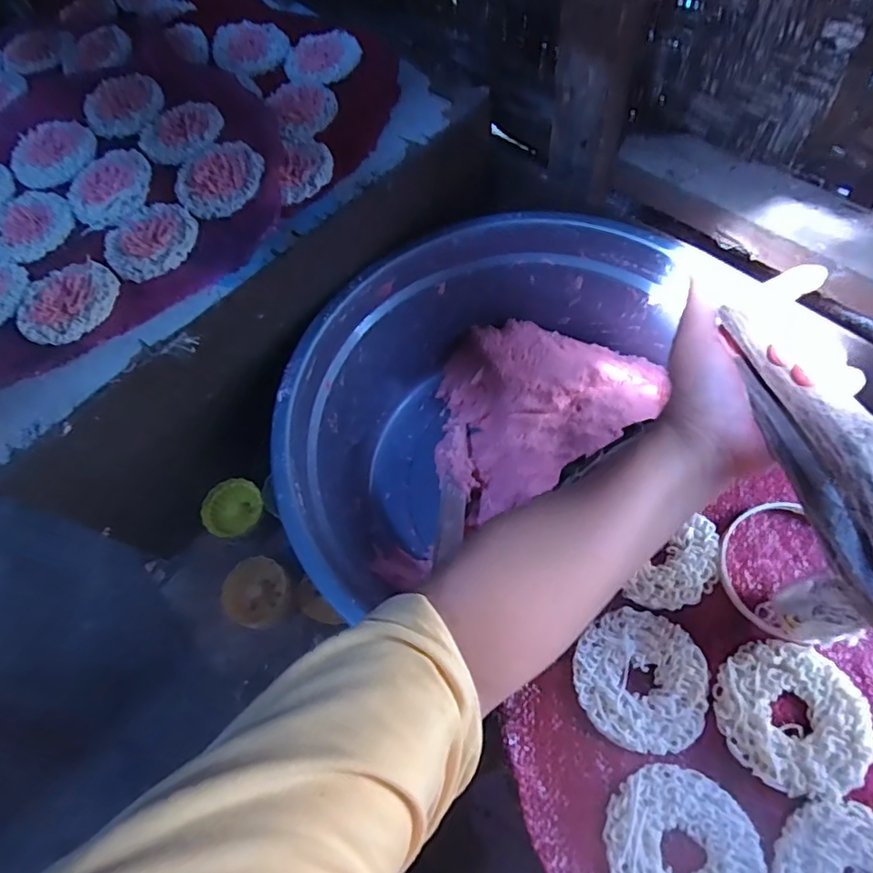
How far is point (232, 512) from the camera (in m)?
0.557
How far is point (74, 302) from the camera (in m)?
0.445
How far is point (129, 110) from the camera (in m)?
0.542
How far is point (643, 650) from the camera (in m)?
0.333
